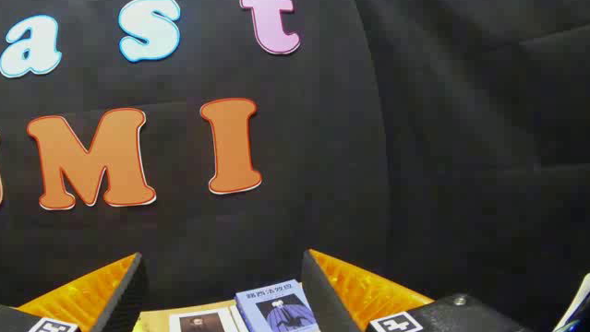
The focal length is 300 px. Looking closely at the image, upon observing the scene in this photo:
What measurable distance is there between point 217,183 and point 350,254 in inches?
21.98

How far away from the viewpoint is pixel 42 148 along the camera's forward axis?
0.625m

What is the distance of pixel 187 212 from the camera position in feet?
2.662

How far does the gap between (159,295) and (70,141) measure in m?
0.594

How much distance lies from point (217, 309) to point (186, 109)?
643mm

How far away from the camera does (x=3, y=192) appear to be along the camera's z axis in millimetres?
578

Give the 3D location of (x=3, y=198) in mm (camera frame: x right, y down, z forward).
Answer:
(-832, 152, 579)

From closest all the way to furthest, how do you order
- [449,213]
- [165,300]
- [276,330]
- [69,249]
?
[276,330], [69,249], [165,300], [449,213]

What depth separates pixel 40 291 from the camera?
0.632 meters

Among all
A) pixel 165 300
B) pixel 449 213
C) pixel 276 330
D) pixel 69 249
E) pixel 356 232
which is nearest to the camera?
pixel 276 330

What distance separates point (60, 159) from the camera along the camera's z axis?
2.136 feet

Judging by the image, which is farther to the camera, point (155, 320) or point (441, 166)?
point (441, 166)

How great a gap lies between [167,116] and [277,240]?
54.2cm

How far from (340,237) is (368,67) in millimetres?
697

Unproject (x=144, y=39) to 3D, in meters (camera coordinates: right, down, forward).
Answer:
(-0.425, -0.423, 0.727)

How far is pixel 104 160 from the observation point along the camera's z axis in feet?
2.314

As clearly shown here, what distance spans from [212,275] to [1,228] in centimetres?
69.2

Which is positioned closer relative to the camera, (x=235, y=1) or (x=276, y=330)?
(x=276, y=330)

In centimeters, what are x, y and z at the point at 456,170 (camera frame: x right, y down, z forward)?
(52.8, 3.1, 88.3)

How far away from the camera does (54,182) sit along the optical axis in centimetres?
64.7

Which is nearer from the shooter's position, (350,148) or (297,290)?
(297,290)

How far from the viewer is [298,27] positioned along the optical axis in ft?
3.046

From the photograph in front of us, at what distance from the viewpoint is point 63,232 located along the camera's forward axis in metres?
0.666
